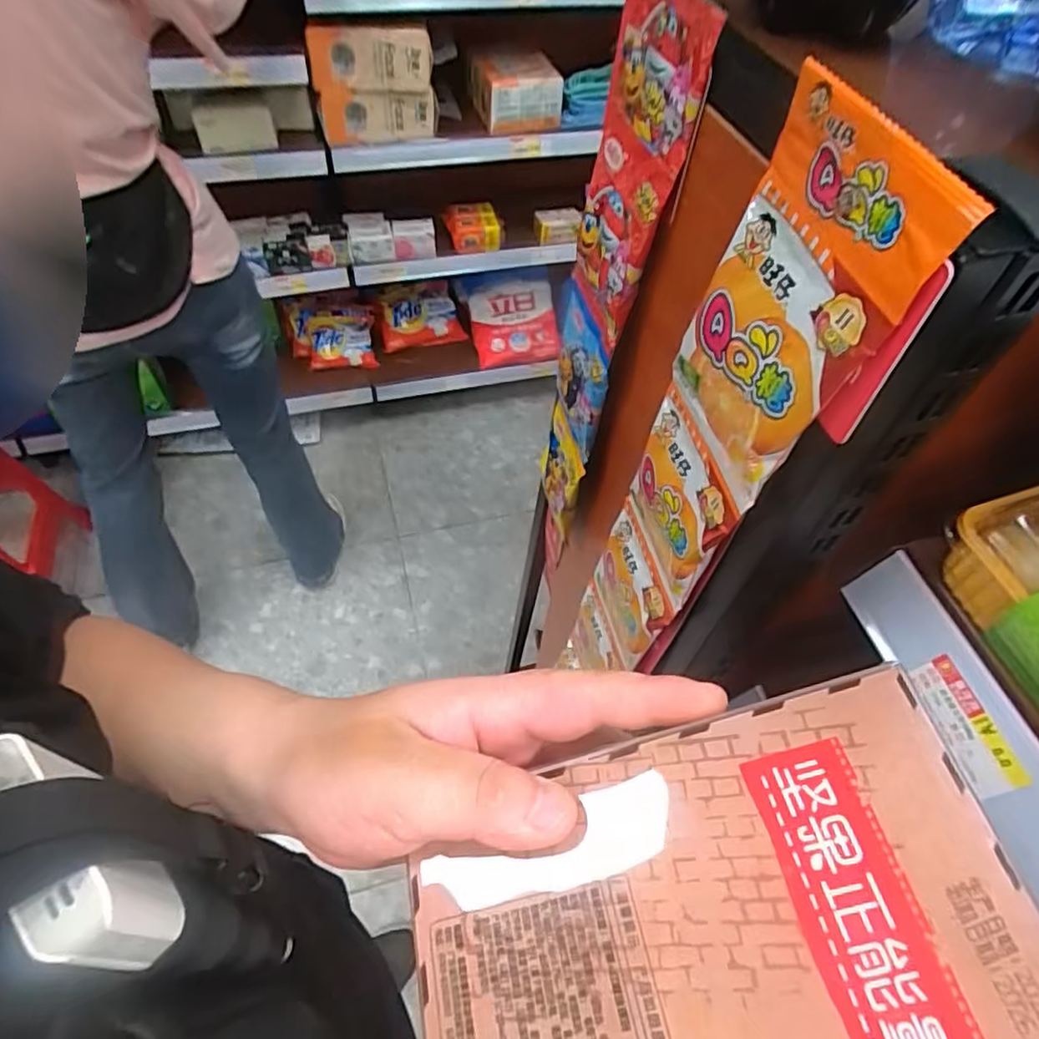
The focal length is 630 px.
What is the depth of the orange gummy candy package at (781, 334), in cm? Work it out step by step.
Edge pixels: (764, 195), (741, 512)
True span ≈ 13.7 cm
Apparent span = √((764 − 741)² + (512 − 195)²) = 318 px
Depth = focal length × true span / apparent span = 630 × 13.7 / 318 = 27.1 cm
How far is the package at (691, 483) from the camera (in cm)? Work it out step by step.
Edge pixels: (671, 386), (681, 607)
True span ≈ 12.6 cm
Apparent span = √((681 − 671)² + (607 − 386)²) = 221 px
Depth = focal length × true span / apparent span = 630 × 12.6 / 221 = 35.9 cm
